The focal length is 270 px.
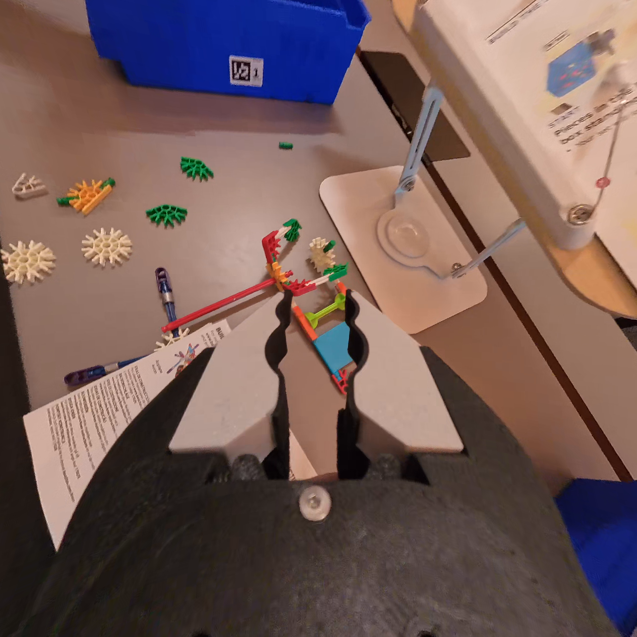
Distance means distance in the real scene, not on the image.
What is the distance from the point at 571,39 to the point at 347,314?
22.8 cm

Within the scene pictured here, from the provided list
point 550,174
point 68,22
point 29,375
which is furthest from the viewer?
point 68,22

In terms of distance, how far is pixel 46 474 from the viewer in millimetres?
171

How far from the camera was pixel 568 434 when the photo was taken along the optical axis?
0.314 metres

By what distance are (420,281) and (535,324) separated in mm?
177

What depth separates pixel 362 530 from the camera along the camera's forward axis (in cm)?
4.6

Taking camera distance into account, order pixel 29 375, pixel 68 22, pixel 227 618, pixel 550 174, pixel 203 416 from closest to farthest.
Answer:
pixel 227 618
pixel 203 416
pixel 550 174
pixel 29 375
pixel 68 22

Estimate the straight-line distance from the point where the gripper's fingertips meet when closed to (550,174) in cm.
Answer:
15.0

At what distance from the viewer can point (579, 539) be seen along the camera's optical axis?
0.725ft

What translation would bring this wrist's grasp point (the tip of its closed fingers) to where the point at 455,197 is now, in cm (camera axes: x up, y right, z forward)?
(16.9, 20.8, 25.4)

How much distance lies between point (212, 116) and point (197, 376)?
383mm

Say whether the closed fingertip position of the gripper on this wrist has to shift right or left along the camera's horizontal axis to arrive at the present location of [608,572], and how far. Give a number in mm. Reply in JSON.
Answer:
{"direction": "right", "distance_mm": 200}

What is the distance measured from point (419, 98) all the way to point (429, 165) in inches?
6.15

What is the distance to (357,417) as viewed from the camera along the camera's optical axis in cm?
7.1

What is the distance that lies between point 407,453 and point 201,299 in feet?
0.792

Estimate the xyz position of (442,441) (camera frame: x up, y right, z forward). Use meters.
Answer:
(-0.029, 0.030, 0.064)

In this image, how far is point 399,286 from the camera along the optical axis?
1.050 feet

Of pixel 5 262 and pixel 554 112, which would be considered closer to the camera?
pixel 554 112

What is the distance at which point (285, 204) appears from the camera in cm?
32.0

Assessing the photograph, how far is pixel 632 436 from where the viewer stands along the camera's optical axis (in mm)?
339

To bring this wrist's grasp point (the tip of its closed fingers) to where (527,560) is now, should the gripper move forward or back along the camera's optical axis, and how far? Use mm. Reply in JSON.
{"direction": "back", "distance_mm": 109}

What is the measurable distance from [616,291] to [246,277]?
0.915 feet

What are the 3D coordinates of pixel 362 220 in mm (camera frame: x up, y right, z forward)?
(124, 56, 339)

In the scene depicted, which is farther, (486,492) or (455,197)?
(455,197)

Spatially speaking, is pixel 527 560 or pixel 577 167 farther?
pixel 577 167

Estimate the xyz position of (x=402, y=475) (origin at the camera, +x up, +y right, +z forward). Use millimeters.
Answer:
(-39, 21, 66)

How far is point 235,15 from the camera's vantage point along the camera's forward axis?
277 mm
